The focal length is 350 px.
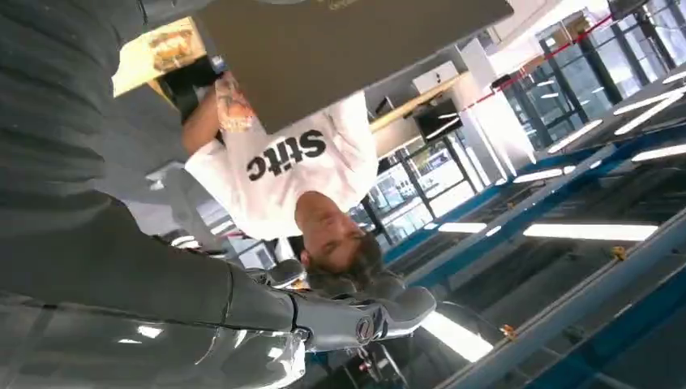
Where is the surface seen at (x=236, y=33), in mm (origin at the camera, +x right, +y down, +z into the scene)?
(-129, -195, 424)

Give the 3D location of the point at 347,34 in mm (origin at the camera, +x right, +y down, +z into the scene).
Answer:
(5, -197, 433)

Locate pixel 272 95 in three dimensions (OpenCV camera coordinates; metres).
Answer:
(-0.081, -0.113, 0.402)

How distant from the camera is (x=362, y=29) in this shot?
436 millimetres

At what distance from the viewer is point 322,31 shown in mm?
432

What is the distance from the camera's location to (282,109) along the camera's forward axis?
15.63 inches

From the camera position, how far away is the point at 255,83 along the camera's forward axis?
0.406 m

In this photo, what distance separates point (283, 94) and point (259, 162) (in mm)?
573

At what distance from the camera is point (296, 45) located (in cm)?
42.4

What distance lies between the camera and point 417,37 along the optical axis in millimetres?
436

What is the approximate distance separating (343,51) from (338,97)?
0.208 ft

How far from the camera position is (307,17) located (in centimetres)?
43.7

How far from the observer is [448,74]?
293.2cm

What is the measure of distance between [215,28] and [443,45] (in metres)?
0.280

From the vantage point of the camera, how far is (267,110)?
1.298 feet
